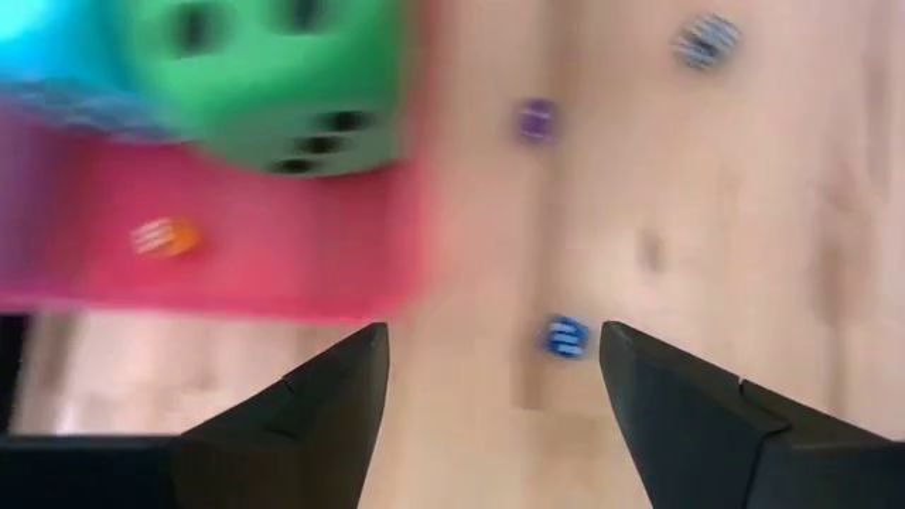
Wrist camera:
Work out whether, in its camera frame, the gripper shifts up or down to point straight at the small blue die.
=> down
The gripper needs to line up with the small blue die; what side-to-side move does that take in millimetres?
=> right 31 millimeters
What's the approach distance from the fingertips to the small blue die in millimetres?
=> 57 millimeters
